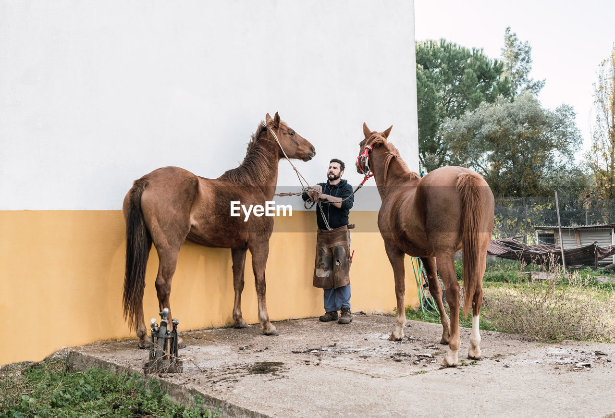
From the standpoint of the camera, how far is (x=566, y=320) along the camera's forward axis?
4578 mm

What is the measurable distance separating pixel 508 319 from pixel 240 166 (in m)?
3.29

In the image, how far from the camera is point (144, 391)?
10.5 ft

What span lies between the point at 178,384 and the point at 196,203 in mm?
1852

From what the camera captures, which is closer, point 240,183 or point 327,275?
point 240,183

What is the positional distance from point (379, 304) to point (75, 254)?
417cm

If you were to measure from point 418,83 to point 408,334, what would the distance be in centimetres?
1865

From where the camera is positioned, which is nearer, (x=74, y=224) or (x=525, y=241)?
(x=74, y=224)

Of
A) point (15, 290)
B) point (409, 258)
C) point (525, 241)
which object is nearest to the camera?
point (15, 290)

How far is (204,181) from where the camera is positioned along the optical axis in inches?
184

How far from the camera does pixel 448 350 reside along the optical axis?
3.78 metres

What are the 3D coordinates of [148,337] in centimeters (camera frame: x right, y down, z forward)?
(-148, 119, 437)

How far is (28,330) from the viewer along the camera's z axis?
4.05 m

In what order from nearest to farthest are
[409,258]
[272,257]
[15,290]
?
[15,290] → [272,257] → [409,258]

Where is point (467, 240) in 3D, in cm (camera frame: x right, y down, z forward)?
(119, 24, 349)

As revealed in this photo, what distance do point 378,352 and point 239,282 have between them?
6.11 feet

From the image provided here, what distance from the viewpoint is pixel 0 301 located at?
3.92 m

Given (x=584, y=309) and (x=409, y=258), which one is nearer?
(x=584, y=309)

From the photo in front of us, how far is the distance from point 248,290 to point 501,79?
2436 centimetres

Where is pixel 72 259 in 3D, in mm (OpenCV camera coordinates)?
(-2172, 469, 4336)

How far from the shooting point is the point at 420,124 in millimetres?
22609

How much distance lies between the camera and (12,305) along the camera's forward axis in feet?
13.1

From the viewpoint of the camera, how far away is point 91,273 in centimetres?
443
